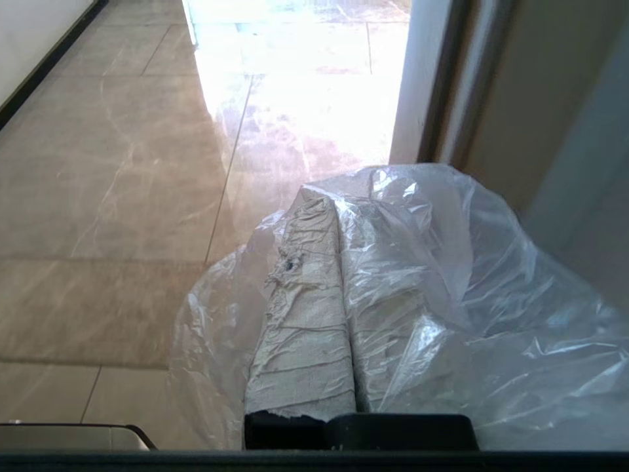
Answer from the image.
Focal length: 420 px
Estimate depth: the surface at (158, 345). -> 0.818 meters
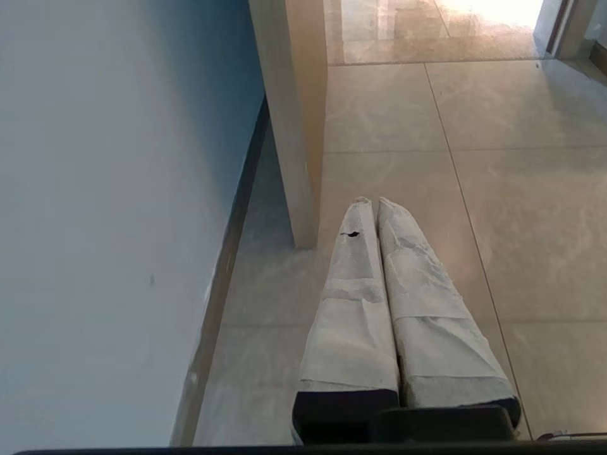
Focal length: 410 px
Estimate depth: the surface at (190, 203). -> 0.805 meters
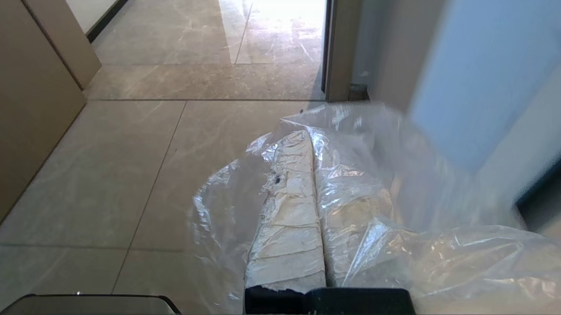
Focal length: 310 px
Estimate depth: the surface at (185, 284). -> 0.751 meters
